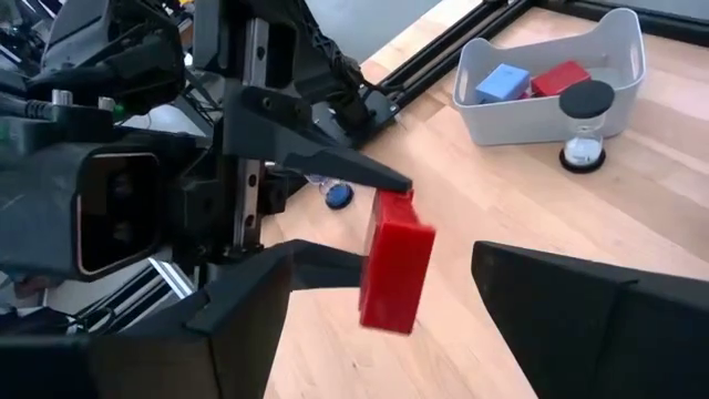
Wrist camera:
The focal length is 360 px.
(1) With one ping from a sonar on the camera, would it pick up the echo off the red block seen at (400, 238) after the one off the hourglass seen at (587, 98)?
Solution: no
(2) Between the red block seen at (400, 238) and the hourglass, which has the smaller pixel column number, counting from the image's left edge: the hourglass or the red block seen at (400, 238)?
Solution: the red block
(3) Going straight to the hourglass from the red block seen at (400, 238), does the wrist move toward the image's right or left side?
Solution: right
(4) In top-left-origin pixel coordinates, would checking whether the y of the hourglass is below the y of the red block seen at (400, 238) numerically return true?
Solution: yes
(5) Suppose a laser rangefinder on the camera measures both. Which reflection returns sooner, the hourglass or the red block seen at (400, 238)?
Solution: the red block
